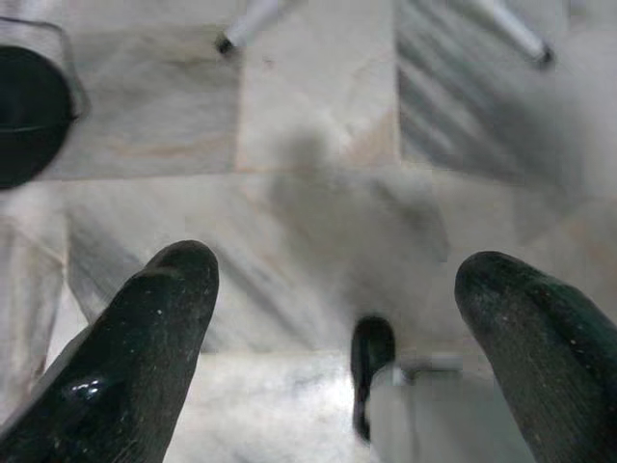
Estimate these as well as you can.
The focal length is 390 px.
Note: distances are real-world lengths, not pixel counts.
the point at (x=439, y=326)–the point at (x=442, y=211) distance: 19.1 cm
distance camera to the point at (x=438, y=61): 71.8 cm
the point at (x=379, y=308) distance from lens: 64.2 cm
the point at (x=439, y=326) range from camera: 63.2 cm
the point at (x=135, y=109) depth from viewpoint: 78.4 cm
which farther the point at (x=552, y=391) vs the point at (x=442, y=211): The point at (x=442, y=211)
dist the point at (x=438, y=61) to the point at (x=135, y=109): 59.2 cm
